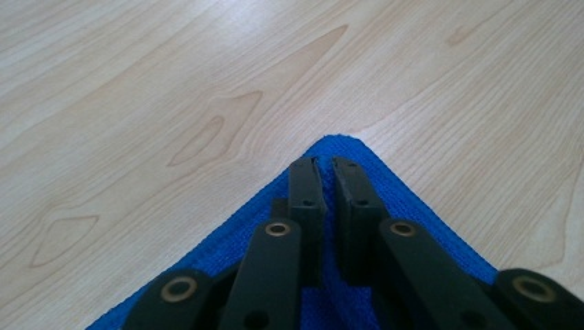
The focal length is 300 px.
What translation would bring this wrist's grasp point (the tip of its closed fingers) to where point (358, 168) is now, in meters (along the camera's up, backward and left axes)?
(0.006, 0.009, -0.014)

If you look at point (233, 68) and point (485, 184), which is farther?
point (233, 68)

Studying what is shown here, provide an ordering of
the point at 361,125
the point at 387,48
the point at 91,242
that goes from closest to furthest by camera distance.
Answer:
1. the point at 91,242
2. the point at 361,125
3. the point at 387,48

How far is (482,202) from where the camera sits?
14.3 cm

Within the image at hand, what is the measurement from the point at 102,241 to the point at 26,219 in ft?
0.121

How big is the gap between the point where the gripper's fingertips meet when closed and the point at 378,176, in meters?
0.027

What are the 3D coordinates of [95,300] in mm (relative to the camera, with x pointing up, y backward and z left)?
(-56, -121, 81)

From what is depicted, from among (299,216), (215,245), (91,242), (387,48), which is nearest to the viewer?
(299,216)

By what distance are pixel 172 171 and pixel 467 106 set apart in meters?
0.159

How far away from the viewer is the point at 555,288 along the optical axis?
5.7cm

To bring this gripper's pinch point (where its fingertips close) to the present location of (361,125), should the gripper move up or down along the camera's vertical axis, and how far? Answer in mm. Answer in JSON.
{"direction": "up", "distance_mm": 28}

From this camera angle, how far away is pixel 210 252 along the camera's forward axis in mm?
97

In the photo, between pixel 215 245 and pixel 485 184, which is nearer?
pixel 215 245

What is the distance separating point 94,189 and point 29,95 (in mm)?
70

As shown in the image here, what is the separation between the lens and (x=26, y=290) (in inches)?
4.81

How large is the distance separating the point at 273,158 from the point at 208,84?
0.057 meters

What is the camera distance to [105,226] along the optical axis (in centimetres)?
13.3

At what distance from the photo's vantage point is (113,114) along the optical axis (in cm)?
15.5

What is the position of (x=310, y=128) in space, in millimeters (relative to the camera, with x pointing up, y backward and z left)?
(19, -155, -9)

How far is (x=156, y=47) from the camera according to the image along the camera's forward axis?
0.567 ft

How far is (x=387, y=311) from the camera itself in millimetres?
68

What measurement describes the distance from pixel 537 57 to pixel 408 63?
8.1 centimetres

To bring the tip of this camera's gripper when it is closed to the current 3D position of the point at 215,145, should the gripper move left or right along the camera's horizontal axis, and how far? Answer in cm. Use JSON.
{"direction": "left", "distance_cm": 4.8}

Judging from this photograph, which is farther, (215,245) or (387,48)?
(387,48)

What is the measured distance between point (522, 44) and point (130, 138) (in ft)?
0.769

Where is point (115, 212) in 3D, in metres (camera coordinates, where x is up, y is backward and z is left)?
(-0.022, -0.135, 0.081)

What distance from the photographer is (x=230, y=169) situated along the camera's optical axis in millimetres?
145
